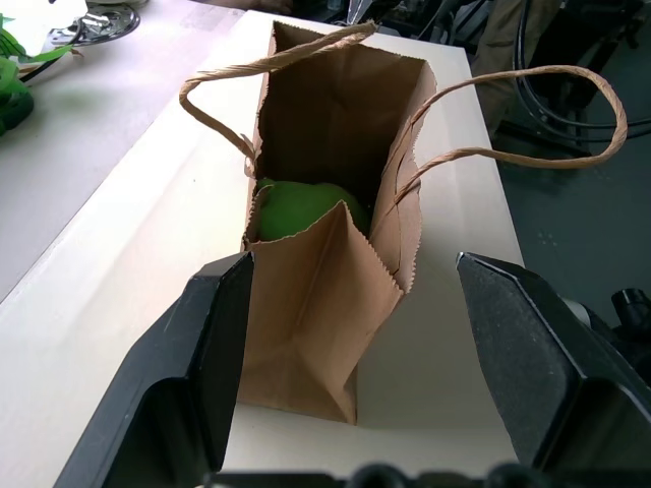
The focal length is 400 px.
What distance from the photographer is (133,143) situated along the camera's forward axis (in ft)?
1.308

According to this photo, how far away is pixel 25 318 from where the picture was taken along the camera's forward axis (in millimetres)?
263

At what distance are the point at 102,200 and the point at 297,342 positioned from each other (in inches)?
9.48

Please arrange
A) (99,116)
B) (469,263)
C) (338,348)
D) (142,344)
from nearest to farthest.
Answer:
(142,344) → (469,263) → (338,348) → (99,116)

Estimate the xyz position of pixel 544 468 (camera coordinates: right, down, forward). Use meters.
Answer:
(0.037, 0.037, 0.066)

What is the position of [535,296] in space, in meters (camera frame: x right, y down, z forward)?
(0.038, 0.009, 0.073)

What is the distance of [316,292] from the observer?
0.594 ft

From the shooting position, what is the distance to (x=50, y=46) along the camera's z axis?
48.6 cm

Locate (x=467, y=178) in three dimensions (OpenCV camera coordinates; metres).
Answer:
(0.136, -0.065, 0.382)

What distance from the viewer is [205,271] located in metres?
0.082

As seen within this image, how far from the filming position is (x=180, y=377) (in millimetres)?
60

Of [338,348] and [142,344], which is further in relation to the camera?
[338,348]

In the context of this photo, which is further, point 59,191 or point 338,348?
point 59,191

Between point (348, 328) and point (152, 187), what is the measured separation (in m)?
0.266

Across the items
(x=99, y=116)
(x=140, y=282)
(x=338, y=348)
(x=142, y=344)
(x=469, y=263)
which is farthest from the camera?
(x=99, y=116)

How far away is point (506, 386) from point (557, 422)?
0.046 feet

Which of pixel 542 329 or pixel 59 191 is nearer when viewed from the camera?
pixel 542 329

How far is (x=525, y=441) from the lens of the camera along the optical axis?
71 millimetres

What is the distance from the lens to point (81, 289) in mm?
284

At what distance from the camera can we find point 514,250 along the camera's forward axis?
32.1cm

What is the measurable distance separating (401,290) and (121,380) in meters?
0.083

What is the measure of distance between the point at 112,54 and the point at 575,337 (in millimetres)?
601

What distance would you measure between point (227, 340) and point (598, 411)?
0.063 metres
